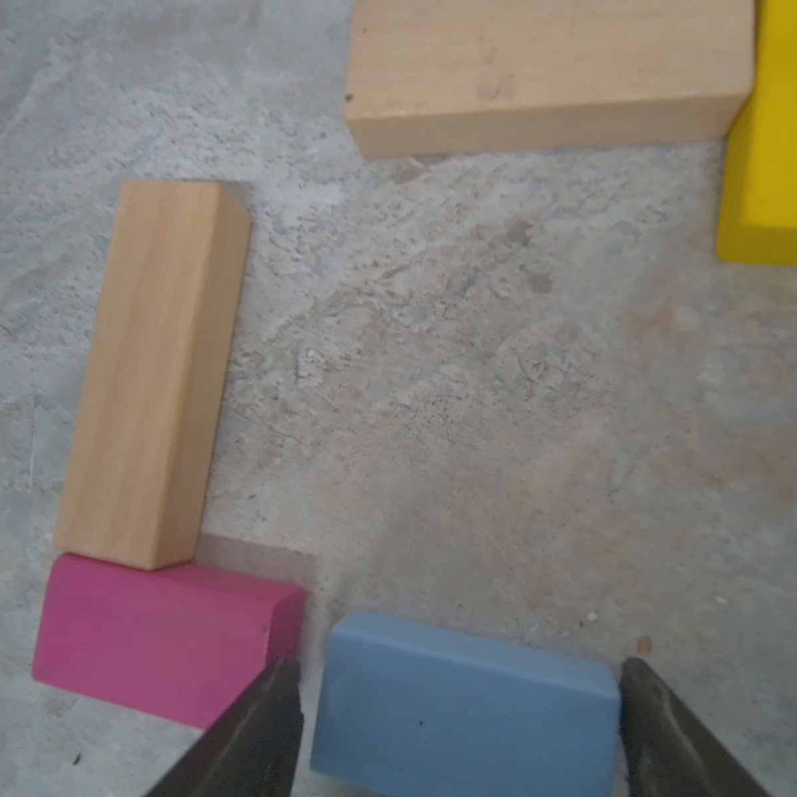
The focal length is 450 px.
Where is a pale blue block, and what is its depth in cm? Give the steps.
Pixel: (453, 715)
Edge pixels: (321, 696), (618, 742)
Apparent size = sqrt((618 - 321)^2 + (742 - 696)^2) = 301 px
Actual size ≈ 5.8 cm
Depth = focal length * actual size / apparent size = 450 * 5.8 / 301 = 8.7 cm
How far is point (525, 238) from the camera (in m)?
0.112
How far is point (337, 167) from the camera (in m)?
0.123
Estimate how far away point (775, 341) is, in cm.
10.0
